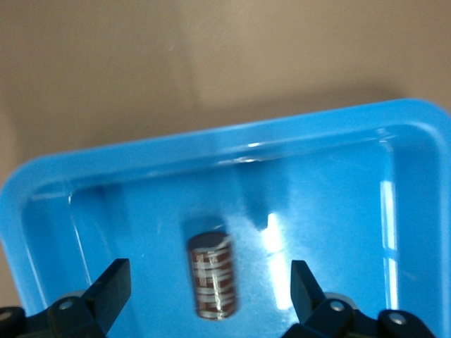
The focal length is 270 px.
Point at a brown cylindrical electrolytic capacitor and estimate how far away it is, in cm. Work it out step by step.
Location: (210, 248)
Endpoints: (208, 233), (217, 319)
Apparent span = √((217 - 208)² + (319 - 233)²) = 86 px
True span ≈ 5.0 cm
Distance = focal length × true span / apparent span = 270 × 5.0 / 86 = 15.7 cm
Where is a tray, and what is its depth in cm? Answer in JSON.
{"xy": [342, 190], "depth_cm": 18.1}
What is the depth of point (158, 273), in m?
0.18
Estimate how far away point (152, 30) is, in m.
0.16
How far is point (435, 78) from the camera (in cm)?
17.4
